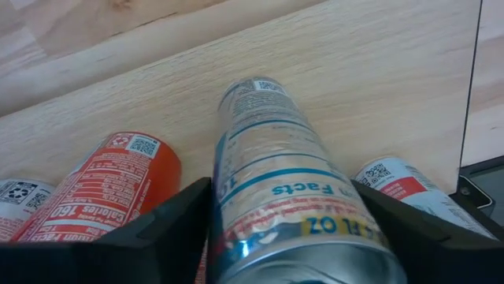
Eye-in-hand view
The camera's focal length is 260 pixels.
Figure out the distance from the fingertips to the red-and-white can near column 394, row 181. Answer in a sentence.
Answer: The distance separating the red-and-white can near column 394, row 181 from the fingertips is 11.7cm.
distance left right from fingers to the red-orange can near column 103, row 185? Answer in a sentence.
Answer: The off-center distance of the red-orange can near column 103, row 185 from the gripper centerline is 8.2cm to the left.
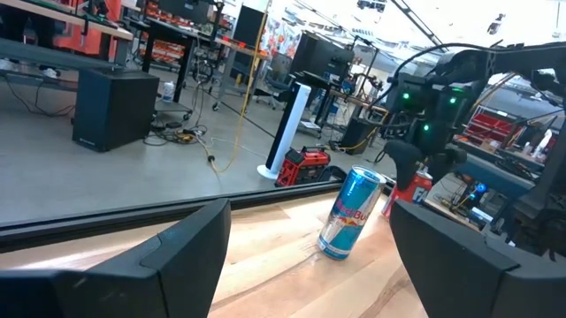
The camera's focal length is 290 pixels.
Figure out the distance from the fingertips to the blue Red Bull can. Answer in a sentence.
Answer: The distance separating the blue Red Bull can from the fingertips is 29.4cm.
